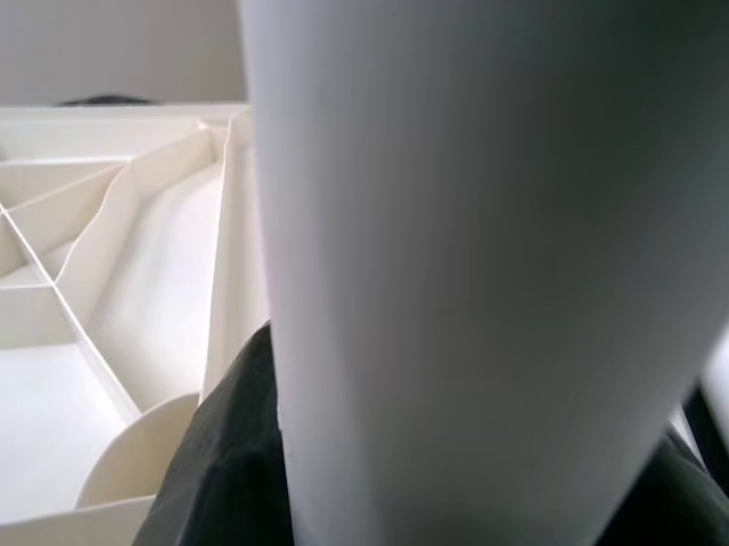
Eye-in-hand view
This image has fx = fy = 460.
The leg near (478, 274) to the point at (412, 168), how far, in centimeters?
1.3 cm

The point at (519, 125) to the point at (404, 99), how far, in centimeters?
1.1 cm

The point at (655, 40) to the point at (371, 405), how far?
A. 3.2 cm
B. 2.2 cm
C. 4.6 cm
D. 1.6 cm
C

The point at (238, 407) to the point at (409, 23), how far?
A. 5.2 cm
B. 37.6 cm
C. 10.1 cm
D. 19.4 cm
A

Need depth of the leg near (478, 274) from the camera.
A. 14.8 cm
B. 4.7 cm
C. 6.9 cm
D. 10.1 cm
B

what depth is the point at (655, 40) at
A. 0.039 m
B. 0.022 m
A

